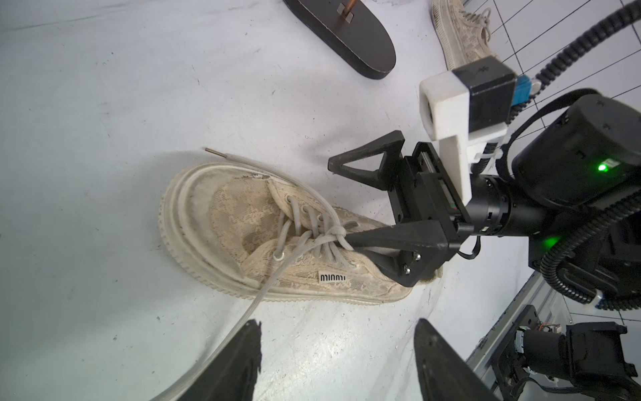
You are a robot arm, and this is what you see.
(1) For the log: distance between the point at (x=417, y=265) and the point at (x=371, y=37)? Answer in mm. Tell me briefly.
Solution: The distance separating the point at (x=417, y=265) and the point at (x=371, y=37) is roughly 357 mm.
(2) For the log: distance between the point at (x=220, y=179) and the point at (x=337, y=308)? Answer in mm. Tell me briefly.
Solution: The distance separating the point at (x=220, y=179) and the point at (x=337, y=308) is roughly 171 mm.
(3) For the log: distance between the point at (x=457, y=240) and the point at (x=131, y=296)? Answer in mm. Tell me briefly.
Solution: The distance separating the point at (x=457, y=240) and the point at (x=131, y=296) is roughly 233 mm.
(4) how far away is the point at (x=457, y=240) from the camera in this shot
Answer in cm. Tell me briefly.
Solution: The point at (x=457, y=240) sits 15.6 cm from the camera.
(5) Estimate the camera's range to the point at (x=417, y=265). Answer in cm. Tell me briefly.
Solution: The range from the camera to the point at (x=417, y=265) is 17.4 cm.
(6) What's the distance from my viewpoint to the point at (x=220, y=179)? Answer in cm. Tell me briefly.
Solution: The distance between the lens and the point at (x=220, y=179) is 16.8 cm.
